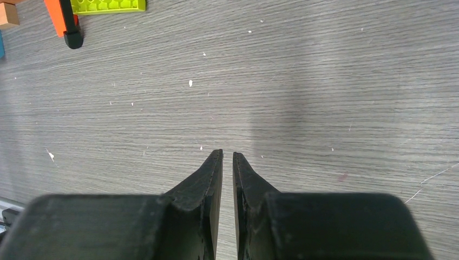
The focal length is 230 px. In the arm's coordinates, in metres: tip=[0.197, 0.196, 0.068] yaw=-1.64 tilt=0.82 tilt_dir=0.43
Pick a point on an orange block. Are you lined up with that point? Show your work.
Orange block: at (56, 16)
Spot straight below the gripper: (258, 139)
Offset right in the picture ~ -0.230 m
Offset up in the picture ~ 0.121 m
Picture right, in the arm's axes = (cos(yaw), sin(yaw)) = (cos(-1.64), sin(-1.64)) = (-0.069, -0.998)
Picture up, in the arm's axes = (-sin(yaw), cos(yaw)) = (0.998, -0.069)
Move = offset right * picture right + offset up * picture up = -0.230 * (-0.069, -0.998) + 0.121 * (0.998, -0.069) = (0.137, 0.221) m
New position = tip + move = (0.197, 0.196) + (0.137, 0.221) = (0.334, 0.417) m
Length of the move = sqrt(0.137**2 + 0.221**2) = 0.260 m
Lined up (within 0.02 m)? 0.260 >= 0.02, so no
